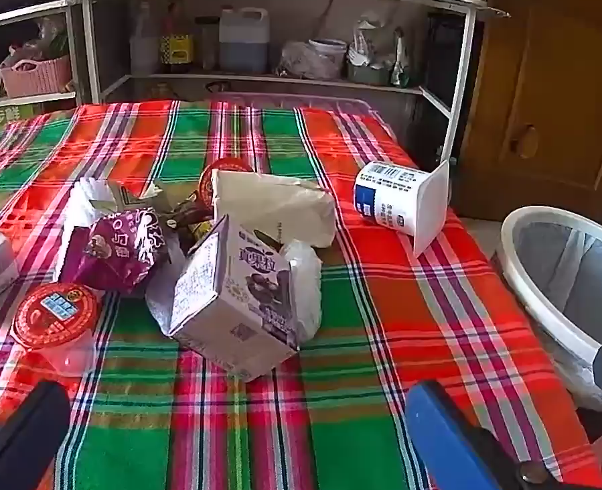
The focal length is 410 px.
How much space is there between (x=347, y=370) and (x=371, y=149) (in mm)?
313

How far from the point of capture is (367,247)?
305mm

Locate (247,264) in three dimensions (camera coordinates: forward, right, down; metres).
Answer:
(0.207, -0.027, 0.010)

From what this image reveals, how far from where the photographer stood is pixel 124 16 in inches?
43.51

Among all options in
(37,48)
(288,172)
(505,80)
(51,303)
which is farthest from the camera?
(505,80)

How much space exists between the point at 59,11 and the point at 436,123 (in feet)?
3.76

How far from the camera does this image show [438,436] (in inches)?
3.59

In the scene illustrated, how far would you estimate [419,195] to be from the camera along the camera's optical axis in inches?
10.90

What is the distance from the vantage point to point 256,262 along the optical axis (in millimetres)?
216

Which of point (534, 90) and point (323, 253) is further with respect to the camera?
point (534, 90)

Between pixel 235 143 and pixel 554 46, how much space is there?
120.0 cm

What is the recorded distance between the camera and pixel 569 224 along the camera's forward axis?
408 mm

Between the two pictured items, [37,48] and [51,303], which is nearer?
[51,303]

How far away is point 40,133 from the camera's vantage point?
44.5 cm

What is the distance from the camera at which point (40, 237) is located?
27.8 cm

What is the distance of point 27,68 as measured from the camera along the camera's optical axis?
86.3 cm

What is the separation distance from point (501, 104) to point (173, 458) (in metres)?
1.34

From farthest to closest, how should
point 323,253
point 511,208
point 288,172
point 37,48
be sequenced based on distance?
point 511,208 → point 37,48 → point 288,172 → point 323,253

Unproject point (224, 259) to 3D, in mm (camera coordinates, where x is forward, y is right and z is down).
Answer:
(191, -36, 7)

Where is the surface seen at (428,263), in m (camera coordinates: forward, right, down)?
(0.303, 0.098, 0.013)

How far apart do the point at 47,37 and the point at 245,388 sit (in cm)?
114.6

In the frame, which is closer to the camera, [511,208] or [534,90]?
[534,90]

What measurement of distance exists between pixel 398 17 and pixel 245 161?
1179mm
